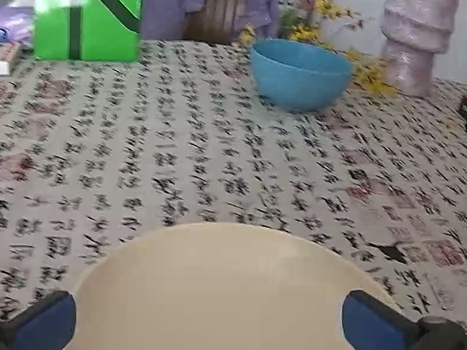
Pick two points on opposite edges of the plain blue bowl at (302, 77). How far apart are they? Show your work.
True size: about 13.0 cm
Edge pixels: (251, 67), (347, 87)
Size in the image = sqrt((347 - 251)^2 + (87 - 67)^2) = 98 px
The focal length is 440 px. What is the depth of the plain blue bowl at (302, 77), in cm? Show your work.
Distance from the camera = focal length * true size / size in the image = 440 * 13.0 / 98 = 58.4 cm
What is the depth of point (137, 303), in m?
0.269
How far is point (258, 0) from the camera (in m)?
1.234
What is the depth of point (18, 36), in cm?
66.6
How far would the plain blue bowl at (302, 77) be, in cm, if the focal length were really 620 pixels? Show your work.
Distance from the camera = focal length * true size / size in the image = 620 * 13.0 / 98 = 82.2 cm
